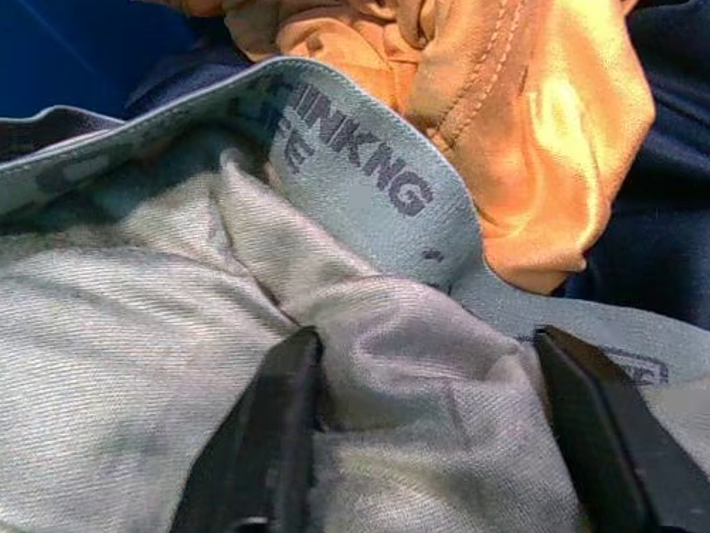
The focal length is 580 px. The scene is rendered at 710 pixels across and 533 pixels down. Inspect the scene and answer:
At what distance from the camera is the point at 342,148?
0.116 metres

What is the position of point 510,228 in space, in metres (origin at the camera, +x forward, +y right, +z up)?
(0.135, 0.037, 0.009)

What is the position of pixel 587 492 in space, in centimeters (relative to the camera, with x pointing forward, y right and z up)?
(8.2, 3.4, -3.3)

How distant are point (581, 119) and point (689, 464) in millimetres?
78

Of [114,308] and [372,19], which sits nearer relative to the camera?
[114,308]

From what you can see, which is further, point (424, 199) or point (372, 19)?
point (372, 19)

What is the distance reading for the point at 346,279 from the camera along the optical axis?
0.108 meters

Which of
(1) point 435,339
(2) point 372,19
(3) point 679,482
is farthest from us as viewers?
(2) point 372,19

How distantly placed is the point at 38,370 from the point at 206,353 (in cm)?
2.6

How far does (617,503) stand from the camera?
0.241 feet

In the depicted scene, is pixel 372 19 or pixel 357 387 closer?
pixel 357 387

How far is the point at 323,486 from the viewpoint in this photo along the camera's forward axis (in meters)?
0.087

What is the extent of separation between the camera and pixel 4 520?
0.085 m

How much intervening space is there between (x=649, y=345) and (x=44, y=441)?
0.120 m

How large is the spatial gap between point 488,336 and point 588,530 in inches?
1.37

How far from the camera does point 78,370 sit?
0.306ft

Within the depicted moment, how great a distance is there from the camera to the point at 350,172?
11.6cm

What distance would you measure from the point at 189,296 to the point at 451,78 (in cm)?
7.2

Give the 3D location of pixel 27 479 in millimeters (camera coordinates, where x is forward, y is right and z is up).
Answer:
(87, -49, -32)

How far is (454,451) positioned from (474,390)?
10 millimetres

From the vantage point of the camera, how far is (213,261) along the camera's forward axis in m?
0.115

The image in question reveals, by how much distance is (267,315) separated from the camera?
11.0 cm

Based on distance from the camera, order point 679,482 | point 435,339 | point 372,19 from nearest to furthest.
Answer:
1. point 679,482
2. point 435,339
3. point 372,19
